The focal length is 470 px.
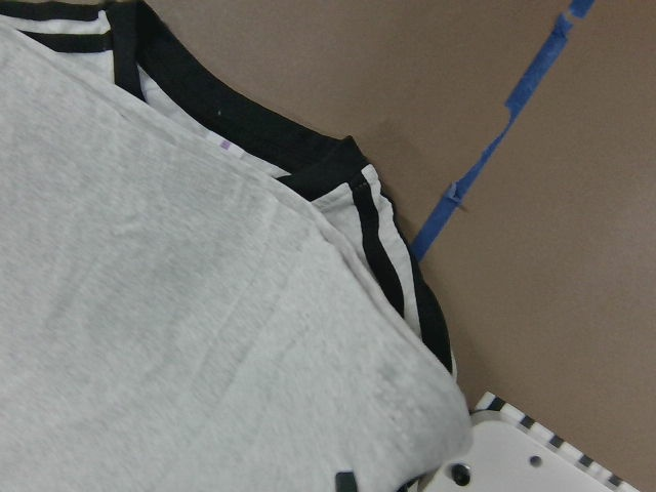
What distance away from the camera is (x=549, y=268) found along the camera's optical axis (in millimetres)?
274

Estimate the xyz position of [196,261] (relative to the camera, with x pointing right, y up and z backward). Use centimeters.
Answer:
(-8.4, -1.1, -30.0)

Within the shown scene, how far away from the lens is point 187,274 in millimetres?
301

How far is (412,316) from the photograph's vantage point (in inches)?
11.07

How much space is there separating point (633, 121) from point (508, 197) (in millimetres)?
78

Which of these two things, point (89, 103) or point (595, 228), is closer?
point (595, 228)

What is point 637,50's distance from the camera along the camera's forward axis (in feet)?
0.850

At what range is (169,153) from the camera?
30.0 cm

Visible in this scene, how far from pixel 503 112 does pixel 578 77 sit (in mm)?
44

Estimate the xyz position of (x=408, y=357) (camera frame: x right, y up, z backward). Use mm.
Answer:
(44, -62, -262)

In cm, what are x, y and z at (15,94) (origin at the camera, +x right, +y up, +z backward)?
(-20.8, 9.9, -31.2)

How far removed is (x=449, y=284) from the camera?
11.16 inches

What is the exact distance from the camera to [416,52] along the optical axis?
0.277m

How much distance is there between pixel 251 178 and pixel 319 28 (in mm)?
99

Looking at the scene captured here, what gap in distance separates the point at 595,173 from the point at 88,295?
320 millimetres

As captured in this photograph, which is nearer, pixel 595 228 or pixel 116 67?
pixel 595 228

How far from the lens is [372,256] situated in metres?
0.287

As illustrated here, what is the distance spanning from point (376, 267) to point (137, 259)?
0.153m

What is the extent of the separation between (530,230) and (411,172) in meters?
0.076

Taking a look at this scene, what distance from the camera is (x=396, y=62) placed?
28.0cm

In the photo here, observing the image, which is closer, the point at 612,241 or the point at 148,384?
the point at 612,241
